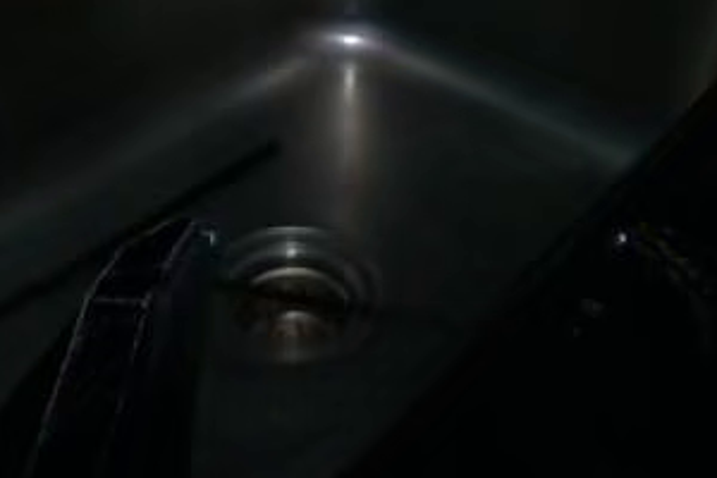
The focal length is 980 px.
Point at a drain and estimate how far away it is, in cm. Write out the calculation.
Pixel: (299, 295)
Edges: (231, 305), (373, 281)
Apparent size = √((373 - 231)² + (305 - 281)²) = 144 px
Real size ≈ 8.5 cm
Depth = focal length × real size / apparent size = 980 × 8.5 / 144 = 57.8 cm
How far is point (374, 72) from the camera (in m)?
0.71
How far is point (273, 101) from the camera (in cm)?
68.3
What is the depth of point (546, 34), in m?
0.66
